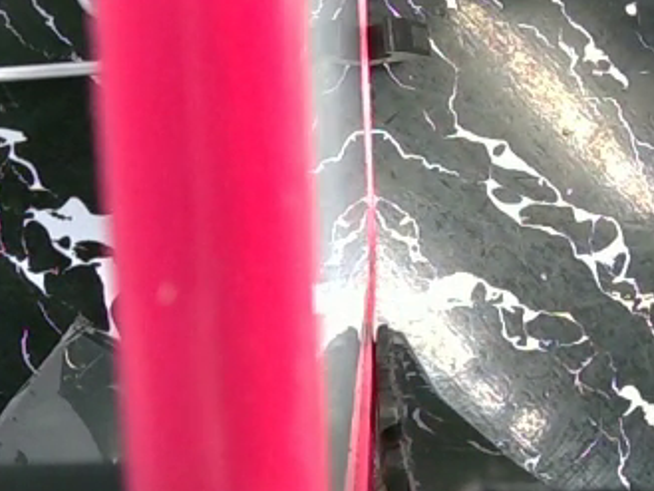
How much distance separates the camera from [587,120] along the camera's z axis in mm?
339

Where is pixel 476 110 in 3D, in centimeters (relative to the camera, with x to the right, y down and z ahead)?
(6.3, -5.7, 32.5)

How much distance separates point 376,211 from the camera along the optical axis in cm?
31.1

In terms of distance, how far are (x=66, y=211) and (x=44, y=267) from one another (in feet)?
0.069

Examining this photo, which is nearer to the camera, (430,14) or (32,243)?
(32,243)

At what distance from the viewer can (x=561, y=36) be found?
0.338 metres

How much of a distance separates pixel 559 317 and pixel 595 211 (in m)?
0.050

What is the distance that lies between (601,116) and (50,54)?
230mm

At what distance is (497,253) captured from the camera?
1.065ft

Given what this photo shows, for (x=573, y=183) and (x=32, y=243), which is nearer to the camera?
(x=32, y=243)

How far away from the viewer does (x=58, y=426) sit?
0.261 m

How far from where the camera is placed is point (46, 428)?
0.260 metres

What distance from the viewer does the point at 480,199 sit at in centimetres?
32.4

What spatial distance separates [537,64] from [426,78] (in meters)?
0.054

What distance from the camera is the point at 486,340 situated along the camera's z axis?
32.1 centimetres

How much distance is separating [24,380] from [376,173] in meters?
0.151

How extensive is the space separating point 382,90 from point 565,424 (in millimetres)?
162

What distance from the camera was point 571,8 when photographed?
1.116 feet

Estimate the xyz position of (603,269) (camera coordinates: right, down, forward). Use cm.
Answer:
(12.3, 1.1, 33.7)

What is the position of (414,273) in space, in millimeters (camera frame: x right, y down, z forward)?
(36, 11, 314)
